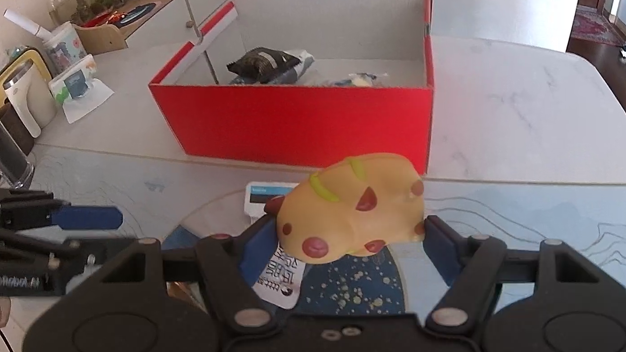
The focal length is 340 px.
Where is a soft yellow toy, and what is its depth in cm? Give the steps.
Pixel: (355, 204)
Opposite edges: (277, 225), (423, 191)
Apparent span = √((423 − 277)² + (225 − 191)²) = 150 px
True span ≈ 6.0 cm
Distance from the camera = focal length × true span ÷ apparent span = 340 × 6.0 ÷ 150 = 13.6 cm
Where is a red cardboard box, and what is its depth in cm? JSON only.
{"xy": [305, 124], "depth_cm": 29.5}
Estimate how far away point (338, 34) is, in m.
0.45
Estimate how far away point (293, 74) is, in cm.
38.1
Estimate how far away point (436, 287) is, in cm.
24.6
